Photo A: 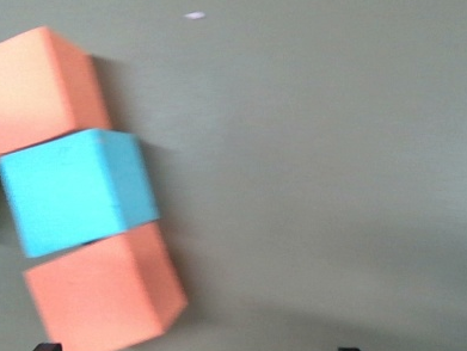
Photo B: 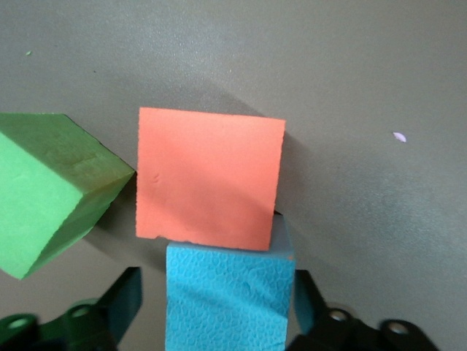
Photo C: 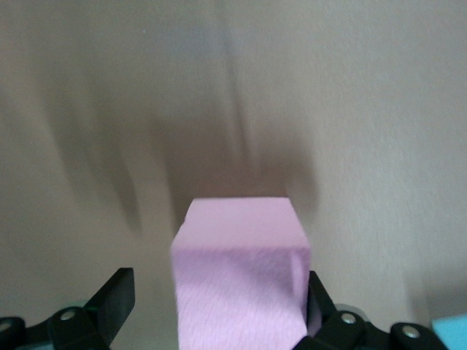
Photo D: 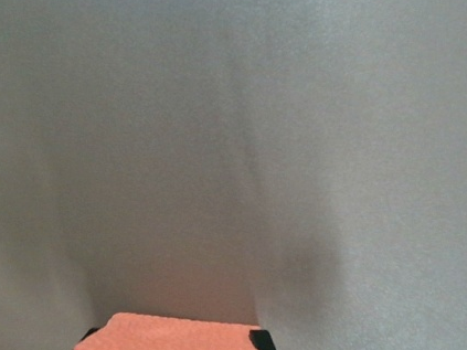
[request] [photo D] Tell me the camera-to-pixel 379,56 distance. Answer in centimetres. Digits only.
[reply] 16.5
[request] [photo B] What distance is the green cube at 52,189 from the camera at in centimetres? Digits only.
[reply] 12.9
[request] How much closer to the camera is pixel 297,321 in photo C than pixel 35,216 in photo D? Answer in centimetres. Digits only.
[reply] 5.3
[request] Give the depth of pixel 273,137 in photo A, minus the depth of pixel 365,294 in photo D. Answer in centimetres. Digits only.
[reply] 13.2
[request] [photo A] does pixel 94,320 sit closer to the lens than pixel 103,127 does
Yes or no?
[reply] yes
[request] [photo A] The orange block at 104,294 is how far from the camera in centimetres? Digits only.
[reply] 25.1
